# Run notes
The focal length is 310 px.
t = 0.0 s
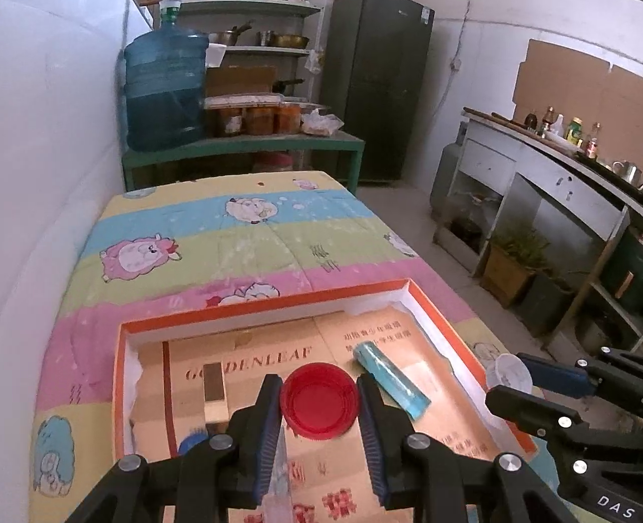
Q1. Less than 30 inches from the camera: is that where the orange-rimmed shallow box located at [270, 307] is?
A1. yep

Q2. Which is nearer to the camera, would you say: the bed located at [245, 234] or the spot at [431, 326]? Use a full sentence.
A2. Of the spot at [431, 326] and the bed located at [245, 234], the one nearer the lens is the spot at [431, 326].

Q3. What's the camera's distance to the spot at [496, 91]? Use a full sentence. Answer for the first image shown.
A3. From where the picture was taken, the spot at [496, 91] is about 60.1 inches away.

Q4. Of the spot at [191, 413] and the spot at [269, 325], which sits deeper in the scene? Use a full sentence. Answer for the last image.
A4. From the camera's viewpoint, the farther of the spot at [191, 413] and the spot at [269, 325] is the spot at [269, 325].

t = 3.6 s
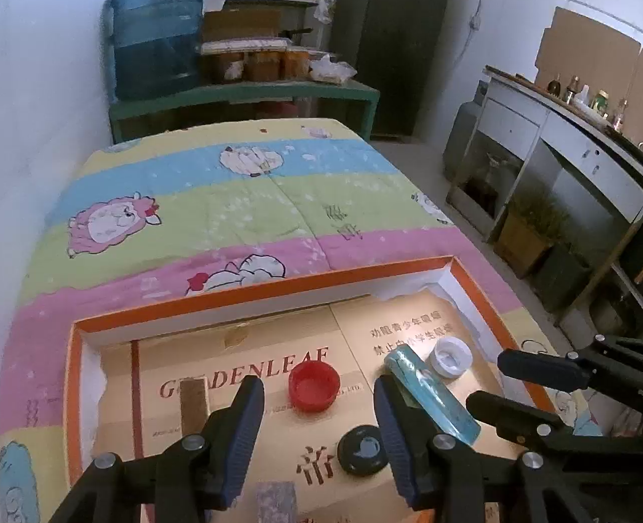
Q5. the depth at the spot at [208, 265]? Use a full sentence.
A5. In this image, the depth of the spot at [208, 265] is roughly 9.7 inches.

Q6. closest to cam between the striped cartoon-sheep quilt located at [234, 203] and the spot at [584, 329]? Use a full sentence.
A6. Out of the striped cartoon-sheep quilt located at [234, 203] and the spot at [584, 329], closest to the camera is the striped cartoon-sheep quilt located at [234, 203].

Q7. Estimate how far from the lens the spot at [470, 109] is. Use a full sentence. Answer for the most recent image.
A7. From where the picture was taken, the spot at [470, 109] is about 53.9 inches away.

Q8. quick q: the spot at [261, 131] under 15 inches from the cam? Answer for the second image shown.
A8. nope

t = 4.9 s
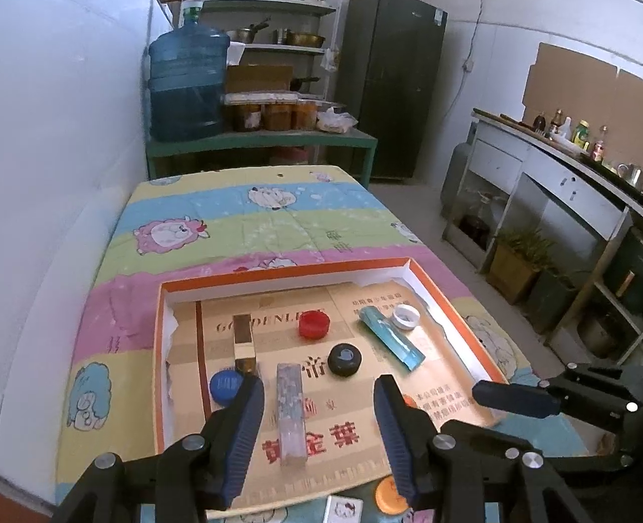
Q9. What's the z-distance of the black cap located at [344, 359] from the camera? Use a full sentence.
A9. The black cap located at [344, 359] lies at roughly 10.2 inches from the camera.

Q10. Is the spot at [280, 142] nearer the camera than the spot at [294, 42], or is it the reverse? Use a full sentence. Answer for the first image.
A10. Of the spot at [280, 142] and the spot at [294, 42], nearest the camera position is the spot at [280, 142].

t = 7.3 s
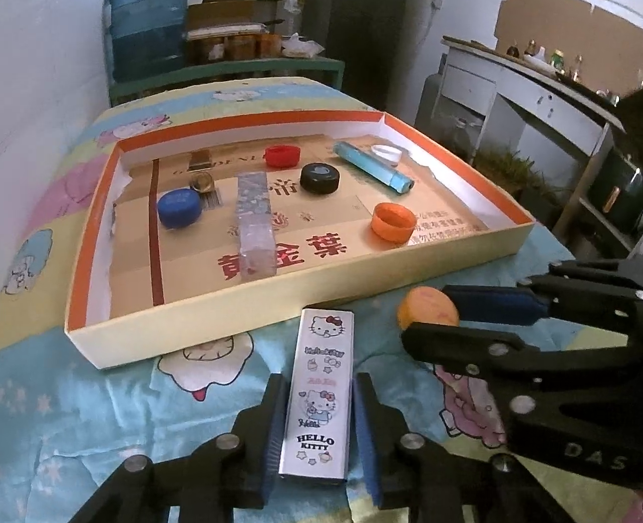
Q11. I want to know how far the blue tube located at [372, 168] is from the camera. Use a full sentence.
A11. The blue tube located at [372, 168] lies at roughly 10.0 inches from the camera.

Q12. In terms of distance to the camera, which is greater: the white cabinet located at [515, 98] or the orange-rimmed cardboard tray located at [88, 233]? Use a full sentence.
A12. Between the white cabinet located at [515, 98] and the orange-rimmed cardboard tray located at [88, 233], the object deeper in the scene is the white cabinet.

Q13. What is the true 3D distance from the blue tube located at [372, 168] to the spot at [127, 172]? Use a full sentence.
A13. The distance of the blue tube located at [372, 168] from the spot at [127, 172] is about 9.0 inches.

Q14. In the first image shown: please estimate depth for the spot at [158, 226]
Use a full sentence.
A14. Relative to the camera, the spot at [158, 226] sits at a depth of 17.1 inches.

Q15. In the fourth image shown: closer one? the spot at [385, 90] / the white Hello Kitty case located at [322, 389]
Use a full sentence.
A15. Between the spot at [385, 90] and the white Hello Kitty case located at [322, 389], the one more in the foreground is the white Hello Kitty case located at [322, 389].

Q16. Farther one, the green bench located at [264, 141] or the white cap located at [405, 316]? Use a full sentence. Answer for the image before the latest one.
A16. Of the green bench located at [264, 141] and the white cap located at [405, 316], the one farther from the camera is the green bench.

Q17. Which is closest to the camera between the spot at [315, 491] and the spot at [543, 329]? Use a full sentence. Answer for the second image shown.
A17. Looking at the spot at [315, 491] and the spot at [543, 329], the camera sits closer to the spot at [315, 491].

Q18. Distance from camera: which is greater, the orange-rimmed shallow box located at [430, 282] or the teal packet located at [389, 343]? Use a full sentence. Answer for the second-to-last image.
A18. Seen from the camera, of the orange-rimmed shallow box located at [430, 282] and the teal packet located at [389, 343] the further one is the orange-rimmed shallow box.

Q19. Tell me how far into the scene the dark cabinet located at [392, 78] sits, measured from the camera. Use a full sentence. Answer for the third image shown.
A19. By my estimate, the dark cabinet located at [392, 78] is 71.5 inches from the camera.

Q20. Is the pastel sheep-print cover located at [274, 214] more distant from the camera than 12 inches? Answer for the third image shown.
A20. yep

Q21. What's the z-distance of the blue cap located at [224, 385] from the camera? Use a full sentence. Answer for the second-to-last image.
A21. The distance between the lens and the blue cap located at [224, 385] is 8.7 inches.

